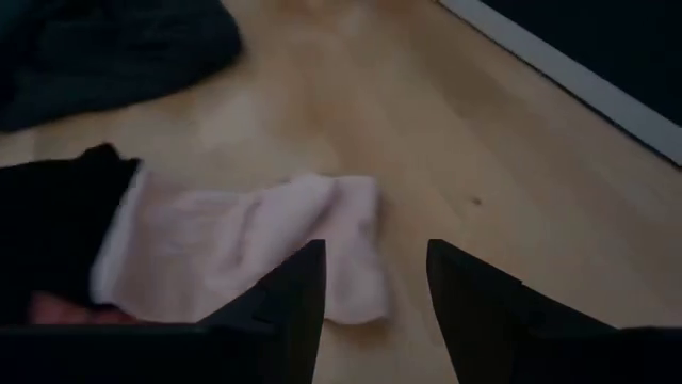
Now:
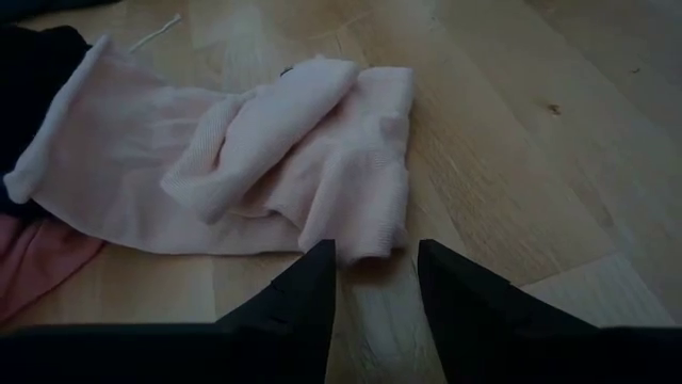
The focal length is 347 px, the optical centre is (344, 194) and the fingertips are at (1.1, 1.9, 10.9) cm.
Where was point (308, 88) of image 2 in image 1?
[301, 201]
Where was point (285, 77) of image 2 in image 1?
[283, 189]
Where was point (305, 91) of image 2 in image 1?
[299, 204]
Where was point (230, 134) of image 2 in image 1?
[248, 238]
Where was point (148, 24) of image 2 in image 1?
[164, 126]
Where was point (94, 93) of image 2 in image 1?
[143, 211]
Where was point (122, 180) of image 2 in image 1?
[165, 273]
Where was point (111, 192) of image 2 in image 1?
[158, 285]
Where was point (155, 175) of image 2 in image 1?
[188, 266]
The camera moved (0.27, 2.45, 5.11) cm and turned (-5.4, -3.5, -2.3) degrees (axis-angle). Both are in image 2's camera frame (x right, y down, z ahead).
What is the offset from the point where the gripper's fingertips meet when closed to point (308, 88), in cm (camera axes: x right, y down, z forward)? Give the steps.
Match in image 1: (301, 201)
Lens distortion: small
Corrected for the turn = (301, 201) rotated by (5.4, 3.5, 2.3) degrees = (323, 167)
Shift in y = 167 - 88 = 79 px
Pixels from centre = 167 - 194 = -27 px
Depth = (focal length * move down - pixels from centre * move ahead) / shift = (347 * 2.45 - (-27) * 5.11) / 79 = (850.15 - (-137.97)) / 79 = 988.12 / 79 = 12.5 cm
Right of the camera = (x - centre x) * depth / focal length = (308 - 344) * 12.5 / 347 = -1.3 cm
Down from the camera = (y - centre y) * depth / focal length = (88 - 194) * 12.5 / 347 = -3.8 cm
Offset = (right, down, depth) - fingertips = (-1.3, -3.8, 12.5) - (1.1, 1.9, 10.9) = (-2.4, -5.7, 1.6) cm
Between the fingers? no
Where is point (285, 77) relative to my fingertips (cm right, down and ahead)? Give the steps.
Match in image 1: (283, 189)
Lens distortion: small
Corrected for the turn = (283, 189) rotated by (5.4, 3.5, 2.3) degrees = (305, 154)
Shift in y = 154 - 77 = 77 px
Pixels from centre = 154 - 194 = -40 px
Depth = (focal length * move down - pixels from centre * move ahead) / shift = (347 * 2.45 - (-40) * 5.11) / 77 = (850.15 - (-204.4)) / 77 = 1054.55 / 77 = 13.7 cm
Right of the camera = (x - centre x) * depth / focal length = (285 - 344) * 13.7 / 347 = -2.3 cm
Down from the camera = (y - centre y) * depth / focal length = (77 - 194) * 13.7 / 347 = -4.6 cm
Offset = (right, down, depth) - fingertips = (-2.3, -4.6, 13.7) - (1.1, 1.9, 10.9) = (-3.4, -6.5, 2.8) cm
Between the fingers? no
